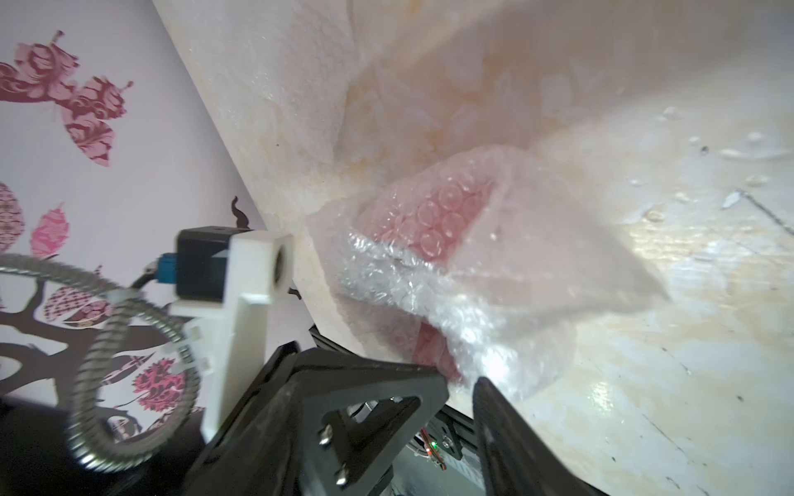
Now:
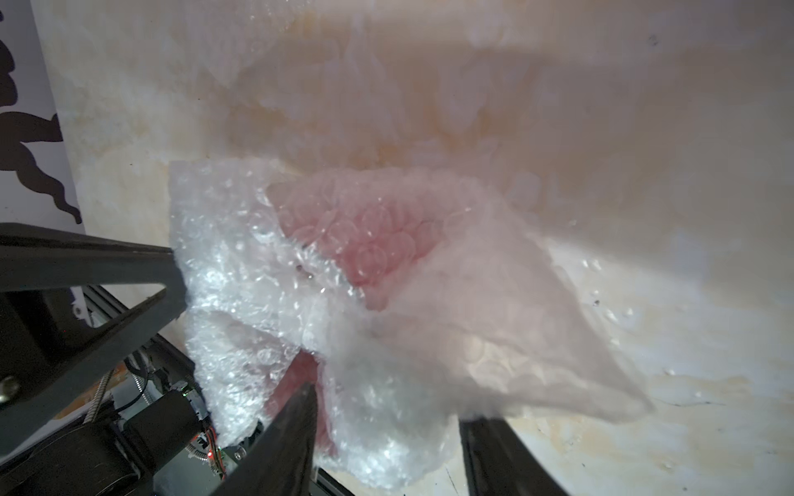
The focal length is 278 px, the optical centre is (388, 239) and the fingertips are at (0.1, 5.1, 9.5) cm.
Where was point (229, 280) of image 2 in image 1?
[356, 281]
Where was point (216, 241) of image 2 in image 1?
[340, 259]
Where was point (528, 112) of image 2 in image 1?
[521, 33]
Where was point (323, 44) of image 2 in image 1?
[367, 97]
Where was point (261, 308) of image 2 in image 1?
[381, 293]
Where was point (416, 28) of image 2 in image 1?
[414, 42]
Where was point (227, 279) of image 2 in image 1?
[355, 281]
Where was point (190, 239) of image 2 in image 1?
[328, 261]
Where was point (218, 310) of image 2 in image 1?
[359, 301]
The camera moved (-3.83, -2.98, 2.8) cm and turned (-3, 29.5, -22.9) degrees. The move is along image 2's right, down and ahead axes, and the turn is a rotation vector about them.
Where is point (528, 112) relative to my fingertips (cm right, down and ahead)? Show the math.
Same point in image 1: (521, 33)
Lens distortion: small
With the camera's turn undone = (521, 33) rotated by (3, -29.5, 22.9) degrees = (436, 79)
Shift in x = 436 - 528 = -92 px
Pixels from centre = 436 - 388 = 48 px
Depth = (focal length * move right - pixels from centre * move ahead) / shift = (278 * (-3.83) - 48 * 2.8) / (-92) = (-1064.74 - 134.4) / (-92) = -1199.14 / (-92) = 13.0 cm
Right of the camera ~ 6.6 cm
Down from the camera ~ -5.5 cm
Offset = (right, down, depth) - fingertips = (6.6, -5.5, 13.0) - (0.1, 5.1, 9.5) = (6.5, -10.6, 3.5) cm
Between the fingers? no
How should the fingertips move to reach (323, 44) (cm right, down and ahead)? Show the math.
Same point in image 1: (367, 97)
Lens distortion: small, but non-square pixels can throw off triangulation
Estimated depth ~ 16.1 cm
Right of the camera ~ -3.7 cm
Down from the camera ~ -10.5 cm
Offset = (right, down, depth) - fingertips = (-3.7, -10.5, 16.1) - (0.1, 5.1, 9.5) = (-3.8, -15.6, 6.6) cm
Between the fingers? no
